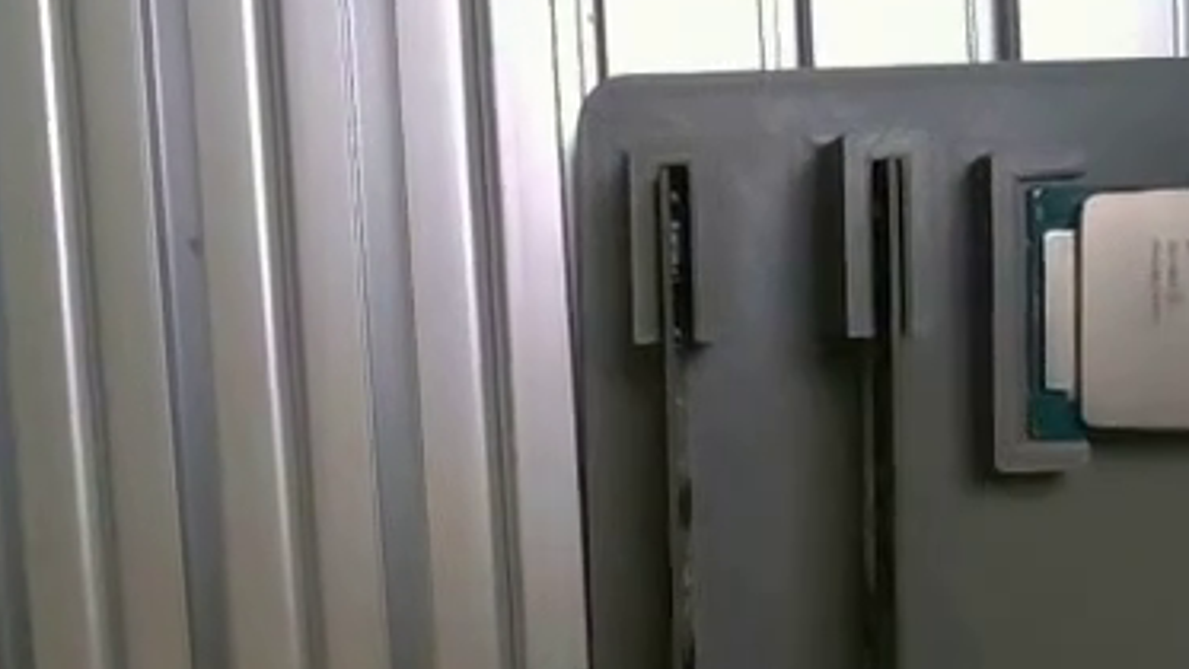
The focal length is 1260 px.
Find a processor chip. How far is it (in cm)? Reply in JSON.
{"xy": [1184, 269], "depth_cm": 21.9}
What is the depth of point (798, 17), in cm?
24.1
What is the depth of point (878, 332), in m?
0.219
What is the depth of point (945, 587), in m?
0.237
